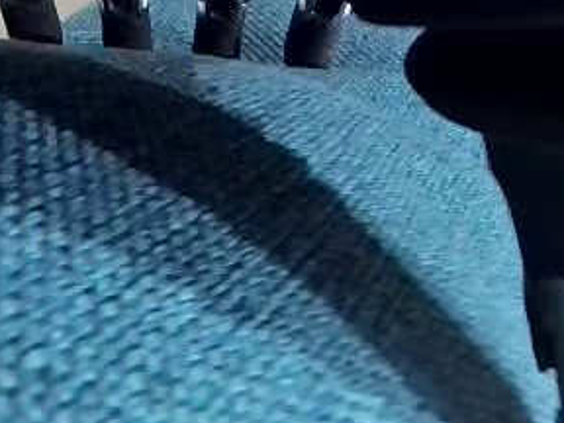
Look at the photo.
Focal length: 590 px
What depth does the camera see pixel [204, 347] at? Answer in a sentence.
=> Pixel [204, 347] sits about 74 millimeters away.
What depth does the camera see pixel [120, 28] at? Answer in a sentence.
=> Pixel [120, 28] sits about 144 millimeters away.
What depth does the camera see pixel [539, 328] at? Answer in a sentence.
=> Pixel [539, 328] sits about 78 millimeters away.
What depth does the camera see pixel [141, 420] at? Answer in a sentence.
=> Pixel [141, 420] sits about 65 millimeters away.
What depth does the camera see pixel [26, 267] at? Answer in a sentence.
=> Pixel [26, 267] sits about 67 millimeters away.
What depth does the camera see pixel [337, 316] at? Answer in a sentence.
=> Pixel [337, 316] sits about 89 millimeters away.
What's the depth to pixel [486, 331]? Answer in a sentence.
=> It's about 103 millimeters away.
